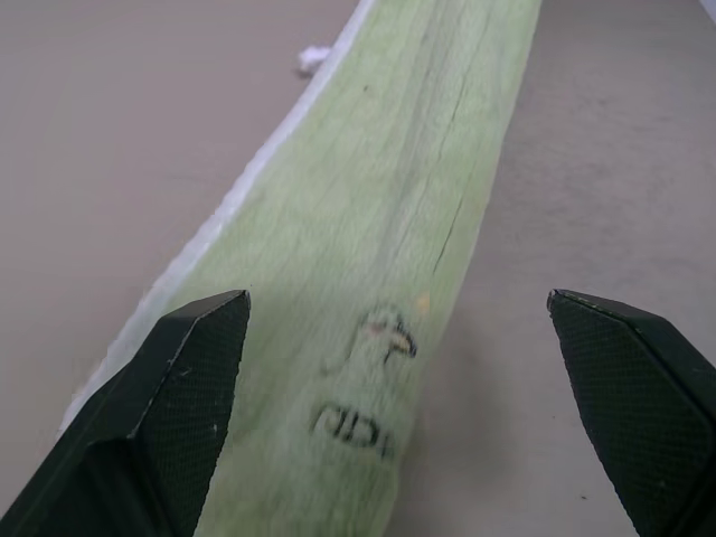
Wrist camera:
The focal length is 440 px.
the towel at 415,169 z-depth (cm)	16.7
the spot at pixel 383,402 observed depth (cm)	11.4
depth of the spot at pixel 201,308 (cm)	8.2
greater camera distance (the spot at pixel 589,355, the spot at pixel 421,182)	spot at pixel 421,182
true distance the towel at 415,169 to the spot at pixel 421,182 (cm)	0.6
